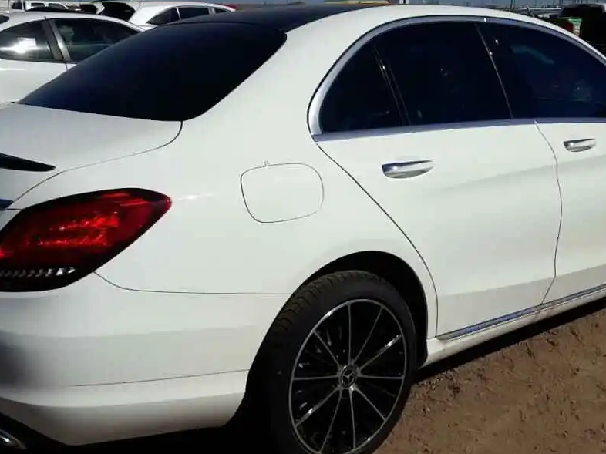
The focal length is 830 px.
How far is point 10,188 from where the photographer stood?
243cm

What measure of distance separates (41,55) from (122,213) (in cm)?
607

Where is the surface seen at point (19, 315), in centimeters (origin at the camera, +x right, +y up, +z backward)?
(-80, -25, -234)

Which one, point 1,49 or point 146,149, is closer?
point 146,149

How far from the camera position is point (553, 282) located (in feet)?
12.2

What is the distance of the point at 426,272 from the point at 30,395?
1.49 meters

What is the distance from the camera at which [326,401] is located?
9.55ft

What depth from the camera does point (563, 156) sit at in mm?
3698

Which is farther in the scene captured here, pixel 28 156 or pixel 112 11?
pixel 112 11

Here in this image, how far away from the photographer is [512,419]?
347 cm

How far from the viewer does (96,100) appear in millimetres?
3106

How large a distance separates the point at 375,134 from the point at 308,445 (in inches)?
44.8

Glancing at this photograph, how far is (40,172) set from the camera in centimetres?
244

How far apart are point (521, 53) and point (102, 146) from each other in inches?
83.1

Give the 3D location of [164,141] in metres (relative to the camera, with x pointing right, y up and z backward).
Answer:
(-0.43, 0.27, -2.60)

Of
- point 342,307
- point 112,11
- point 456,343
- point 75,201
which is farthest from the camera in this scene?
point 112,11

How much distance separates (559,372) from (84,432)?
7.76 feet

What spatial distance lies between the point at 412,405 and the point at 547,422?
567mm

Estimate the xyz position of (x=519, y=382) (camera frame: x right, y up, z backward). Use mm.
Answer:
(998, -719, -3804)

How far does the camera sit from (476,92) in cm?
352

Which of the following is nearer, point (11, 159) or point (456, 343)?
point (11, 159)

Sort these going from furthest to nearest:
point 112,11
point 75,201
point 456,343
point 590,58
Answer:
point 112,11
point 590,58
point 456,343
point 75,201

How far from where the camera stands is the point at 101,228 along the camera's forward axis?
2.38 metres
